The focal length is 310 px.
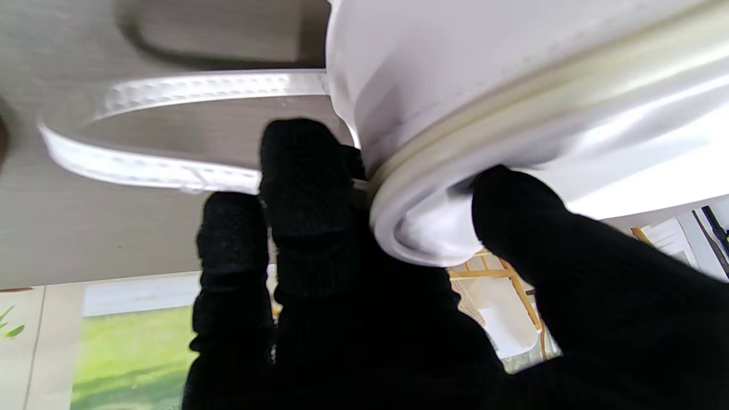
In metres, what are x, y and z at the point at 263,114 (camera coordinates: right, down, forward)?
(-0.051, -0.041, 0.146)

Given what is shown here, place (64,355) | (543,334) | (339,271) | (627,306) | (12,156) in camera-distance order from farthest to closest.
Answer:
(543,334)
(64,355)
(12,156)
(339,271)
(627,306)

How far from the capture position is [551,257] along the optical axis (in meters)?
0.067

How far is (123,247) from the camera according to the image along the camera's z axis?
27.1 cm

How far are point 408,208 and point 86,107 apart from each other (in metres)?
0.134

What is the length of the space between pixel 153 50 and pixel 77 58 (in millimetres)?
26

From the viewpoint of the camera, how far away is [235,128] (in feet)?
0.499

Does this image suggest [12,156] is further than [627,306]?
Yes

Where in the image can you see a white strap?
(168, 168)

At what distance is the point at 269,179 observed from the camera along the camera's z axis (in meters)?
0.071

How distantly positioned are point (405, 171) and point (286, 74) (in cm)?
6.9

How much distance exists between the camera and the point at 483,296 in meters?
0.602

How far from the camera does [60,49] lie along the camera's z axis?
0.332ft

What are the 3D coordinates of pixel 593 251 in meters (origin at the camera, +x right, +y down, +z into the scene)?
(0.045, 0.010, 0.063)

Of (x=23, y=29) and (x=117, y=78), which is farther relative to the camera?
(x=117, y=78)

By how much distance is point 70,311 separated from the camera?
387 millimetres

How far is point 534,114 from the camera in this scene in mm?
75

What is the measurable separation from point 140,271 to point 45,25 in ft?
1.080
